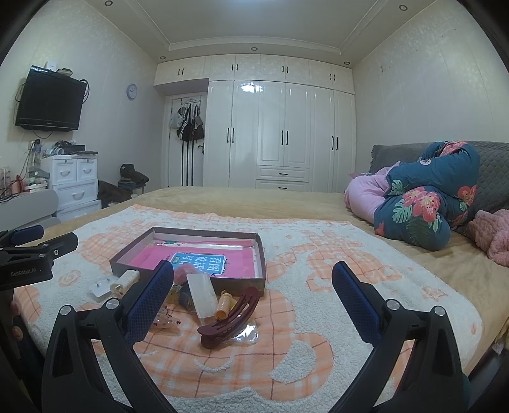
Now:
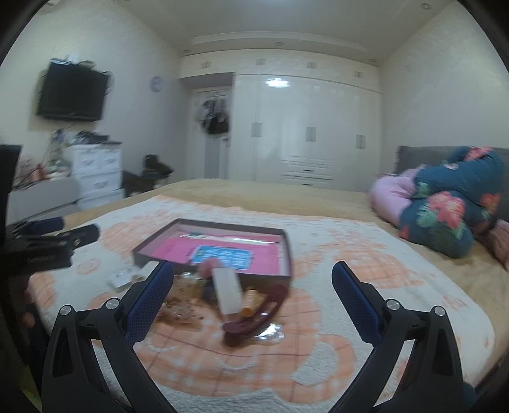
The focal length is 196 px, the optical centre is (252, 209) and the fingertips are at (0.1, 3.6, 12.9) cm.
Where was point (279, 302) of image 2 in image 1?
[252, 304]
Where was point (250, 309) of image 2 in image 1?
[224, 312]
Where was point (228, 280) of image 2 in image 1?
[203, 285]
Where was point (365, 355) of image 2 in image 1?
[344, 351]
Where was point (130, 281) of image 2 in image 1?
[109, 290]
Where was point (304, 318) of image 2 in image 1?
[279, 318]
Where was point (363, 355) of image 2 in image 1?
[341, 352]
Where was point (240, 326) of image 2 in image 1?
[215, 328]
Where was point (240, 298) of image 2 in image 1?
[215, 301]
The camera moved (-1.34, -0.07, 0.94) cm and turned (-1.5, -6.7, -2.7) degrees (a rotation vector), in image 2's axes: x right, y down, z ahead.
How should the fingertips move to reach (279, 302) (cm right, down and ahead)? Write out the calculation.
Match in image 1: (252, 304)
Lens distortion: small
Corrected for the turn = (252, 304) rotated by (1.5, 6.7, 2.7) degrees = (271, 299)
Parallax in x = 271 − 279 = -8 px, too small to triangulate
Estimated depth ≈ 23.7 cm
Right of the camera ≈ 3.5 cm
Down from the camera ≈ 12.5 cm
Offset = (right, down, depth) − fingertips = (3.5, 12.5, 23.7) − (0.1, 3.6, 12.9) = (3.4, 8.9, 10.8) cm
Is that point where the fingertips would close? no
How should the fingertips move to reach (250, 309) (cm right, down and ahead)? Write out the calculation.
Match in image 1: (224, 312)
Lens distortion: too large to triangulate
Estimated depth ≈ 22.5 cm
Right of the camera ≈ -0.2 cm
Down from the camera ≈ 12.8 cm
Offset = (right, down, depth) − fingertips = (-0.2, 12.8, 22.5) − (0.1, 3.6, 12.9) = (-0.3, 9.2, 9.6) cm
Is that point where the fingertips would close? no
